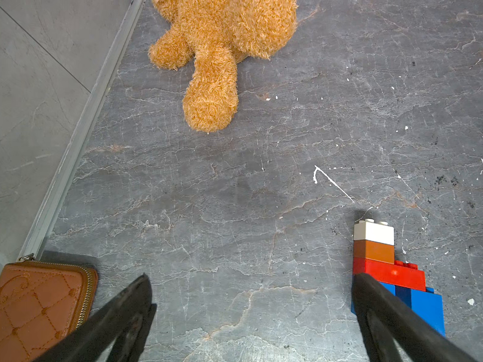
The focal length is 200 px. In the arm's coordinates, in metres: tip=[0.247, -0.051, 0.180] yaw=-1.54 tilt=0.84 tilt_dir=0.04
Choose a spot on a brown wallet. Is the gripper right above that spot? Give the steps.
Brown wallet: pixel (40, 303)
Where the gripper would land: (255, 270)
Gap right in the picture: about -0.232 m
Gap up in the picture: about -0.029 m
Picture right, in the arm's axes = (cos(yaw), sin(yaw)) = (cos(-1.54), sin(-1.54)) = (0.031, -1.000)
Picture up, in the arm's axes = (-sin(yaw), cos(yaw)) = (1.000, 0.031)
Move = gap right * picture right + gap up * picture up = -0.232 * (0.031, -1.000) + (-0.029) * (1.000, 0.031) = (-0.036, 0.231) m
Target = tip + move = (0.247, -0.051) + (-0.036, 0.231) = (0.211, 0.180) m
Distance to move = sqrt((-0.036)^2 + 0.231^2) = 0.234 m
Lined up (within 0.02 m)? 0.234 >= 0.02, so no
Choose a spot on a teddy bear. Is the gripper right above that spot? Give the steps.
Teddy bear: pixel (219, 32)
Where the gripper would land: (255, 270)
Gap right in the picture: about -0.049 m
Gap up in the picture: about 0.288 m
Picture right, in the arm's axes = (cos(yaw), sin(yaw)) = (cos(-1.54), sin(-1.54)) = (0.031, -1.000)
Picture up, in the arm's axes = (-sin(yaw), cos(yaw)) = (1.000, 0.031)
Move = gap right * picture right + gap up * picture up = -0.049 * (0.031, -1.000) + 0.288 * (1.000, 0.031) = (0.286, 0.058) m
Target = tip + move = (0.247, -0.051) + (0.286, 0.058) = (0.533, 0.007) m
Distance to move = sqrt(0.286^2 + 0.058^2) = 0.292 m
Lined up (within 0.02 m)? 0.292 >= 0.02, so no
